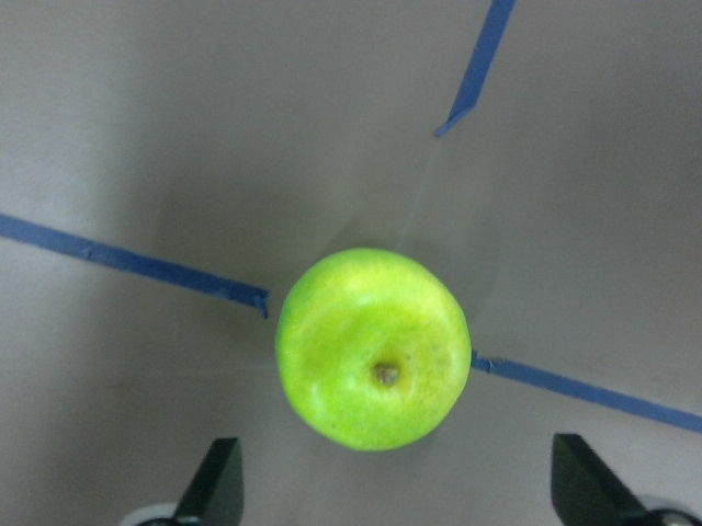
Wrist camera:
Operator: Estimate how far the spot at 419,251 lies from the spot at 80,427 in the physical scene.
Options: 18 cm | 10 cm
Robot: 18 cm
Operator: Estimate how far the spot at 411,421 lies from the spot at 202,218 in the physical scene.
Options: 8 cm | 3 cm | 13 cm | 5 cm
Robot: 13 cm
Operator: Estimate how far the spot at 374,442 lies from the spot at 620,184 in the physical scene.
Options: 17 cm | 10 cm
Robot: 17 cm
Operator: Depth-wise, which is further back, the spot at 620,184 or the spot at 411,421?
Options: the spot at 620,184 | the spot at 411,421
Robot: the spot at 620,184
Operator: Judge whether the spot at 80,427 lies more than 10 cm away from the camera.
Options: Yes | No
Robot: Yes
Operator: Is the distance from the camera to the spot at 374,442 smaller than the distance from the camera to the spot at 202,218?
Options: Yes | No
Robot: Yes
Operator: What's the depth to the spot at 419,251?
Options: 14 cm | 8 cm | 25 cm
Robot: 25 cm
